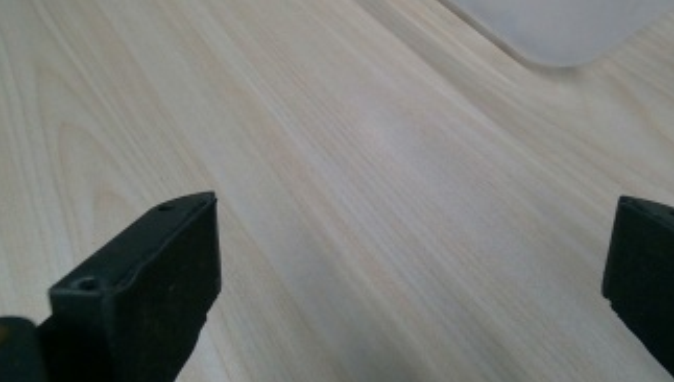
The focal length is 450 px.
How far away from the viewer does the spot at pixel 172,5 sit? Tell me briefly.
0.232 meters.
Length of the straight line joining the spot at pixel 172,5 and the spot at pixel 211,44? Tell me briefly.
About 0.040 meters, straight-line.
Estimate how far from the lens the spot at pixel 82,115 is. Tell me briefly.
It's roughly 0.201 meters from the lens.
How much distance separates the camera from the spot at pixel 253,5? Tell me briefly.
I'd estimate 0.224 meters.
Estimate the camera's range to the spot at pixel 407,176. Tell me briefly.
About 0.167 meters from the camera.
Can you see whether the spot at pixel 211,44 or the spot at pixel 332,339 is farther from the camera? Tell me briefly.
Probably the spot at pixel 211,44.
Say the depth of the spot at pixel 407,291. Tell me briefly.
Approximately 0.146 meters.
